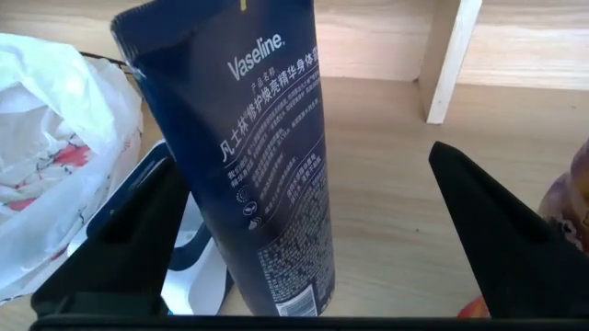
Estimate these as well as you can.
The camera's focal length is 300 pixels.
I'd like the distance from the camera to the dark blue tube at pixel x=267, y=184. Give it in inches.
about 3.8 inches
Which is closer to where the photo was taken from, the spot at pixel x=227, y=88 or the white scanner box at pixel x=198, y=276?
the spot at pixel x=227, y=88
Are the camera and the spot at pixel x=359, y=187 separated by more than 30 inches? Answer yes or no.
no
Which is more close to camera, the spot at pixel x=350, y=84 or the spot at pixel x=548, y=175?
the spot at pixel x=548, y=175
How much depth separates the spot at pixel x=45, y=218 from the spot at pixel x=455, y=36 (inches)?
about 2.0 inches
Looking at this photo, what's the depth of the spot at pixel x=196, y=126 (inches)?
about 2.7 inches
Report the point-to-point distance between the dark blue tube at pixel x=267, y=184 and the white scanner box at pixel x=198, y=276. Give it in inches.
about 3.9 inches
